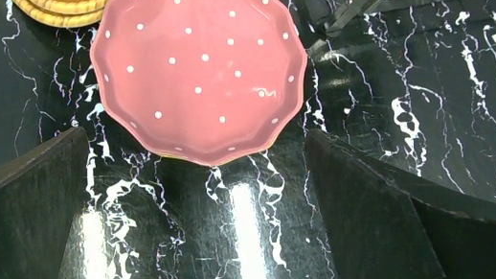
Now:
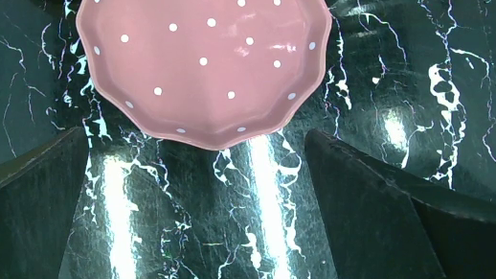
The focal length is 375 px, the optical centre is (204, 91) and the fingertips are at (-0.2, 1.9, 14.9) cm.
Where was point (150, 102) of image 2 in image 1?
[151, 124]
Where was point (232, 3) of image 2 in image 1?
[222, 42]
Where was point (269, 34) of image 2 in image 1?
[254, 69]
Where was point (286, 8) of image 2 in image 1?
[268, 47]
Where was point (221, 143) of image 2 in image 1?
[214, 159]
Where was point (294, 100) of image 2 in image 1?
[277, 124]
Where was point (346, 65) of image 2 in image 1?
[321, 97]
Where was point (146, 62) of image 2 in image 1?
[148, 90]
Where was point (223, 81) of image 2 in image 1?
[215, 108]
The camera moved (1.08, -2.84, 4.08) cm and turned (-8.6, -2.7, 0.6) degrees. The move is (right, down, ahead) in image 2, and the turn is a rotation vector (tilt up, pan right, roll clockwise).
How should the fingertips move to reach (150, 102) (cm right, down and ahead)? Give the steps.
Match in image 1: (151, 124)
Lens distortion: small
With the camera's turn undone = (151, 124) rotated by (8.6, 2.7, -0.6) degrees = (169, 68)
Shift in y = 68 - 102 = -34 px
Pixels from centre = 68 - 91 = -23 px
Depth = (focal length * move down - pixels from centre * move ahead) / shift = (375 * (-2.84) - (-23) * 4.08) / (-34) = (-1065 - (-93.84)) / (-34) = -971.16 / (-34) = 28.6 cm
Right of the camera = (x - centre x) * depth / focal length = (150 - 204) * 28.6 / 375 = -4.1 cm
Down from the camera = (y - centre y) * depth / focal length = (102 - 91) * 28.6 / 375 = 0.8 cm
From the fingertips = (right, down, depth) - fingertips = (-4.1, 0.8, 28.6) - (-0.2, 1.9, 14.9) = (-3.9, -1.1, 13.7) cm
Between the fingers? no
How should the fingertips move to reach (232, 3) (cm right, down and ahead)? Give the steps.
Match in image 1: (222, 42)
Lens distortion: small
With the camera's turn undone = (222, 42) rotated by (8.6, 2.7, -0.6) degrees = (240, -17)
Shift in y = -17 - 3 = -20 px
Pixels from centre = -17 - 91 = -108 px
Depth = (focal length * move down - pixels from centre * move ahead) / shift = (375 * (-2.84) - (-108) * 4.08) / (-20) = (-1065 - (-440.64)) / (-20) = -624.36 / (-20) = 31.2 cm
Right of the camera = (x - centre x) * depth / focal length = (232 - 204) * 31.2 / 375 = 2.3 cm
Down from the camera = (y - centre y) * depth / focal length = (3 - 91) * 31.2 / 375 = -7.3 cm
From the fingertips = (right, down, depth) - fingertips = (2.3, -7.3, 31.2) - (-0.2, 1.9, 14.9) = (2.5, -9.2, 16.3) cm
Between the fingers? no
